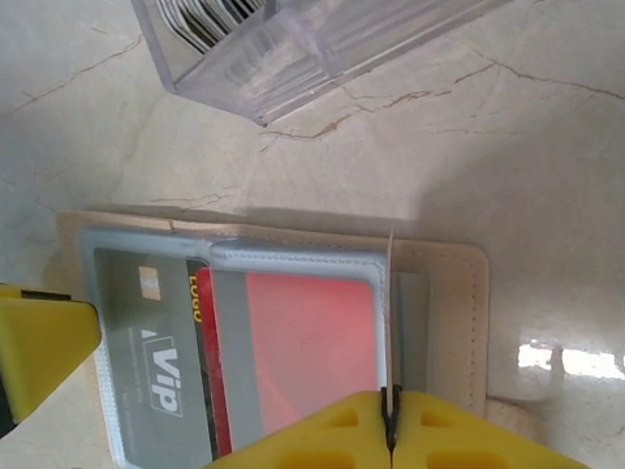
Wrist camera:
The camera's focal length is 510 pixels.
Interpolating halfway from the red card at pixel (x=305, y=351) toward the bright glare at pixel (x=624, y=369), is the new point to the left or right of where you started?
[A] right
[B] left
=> [A]
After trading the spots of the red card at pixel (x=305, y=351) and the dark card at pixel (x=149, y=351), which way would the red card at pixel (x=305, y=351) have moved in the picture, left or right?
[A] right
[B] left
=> [B]
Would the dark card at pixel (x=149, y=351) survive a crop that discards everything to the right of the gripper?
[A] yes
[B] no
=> [A]
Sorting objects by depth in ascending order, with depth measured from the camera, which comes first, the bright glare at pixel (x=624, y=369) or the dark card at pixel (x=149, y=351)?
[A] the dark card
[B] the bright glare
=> [B]
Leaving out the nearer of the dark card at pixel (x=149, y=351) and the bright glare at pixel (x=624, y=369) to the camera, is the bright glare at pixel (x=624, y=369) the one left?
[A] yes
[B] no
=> [B]
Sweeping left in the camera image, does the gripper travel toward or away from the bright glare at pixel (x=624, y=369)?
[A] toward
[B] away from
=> [B]
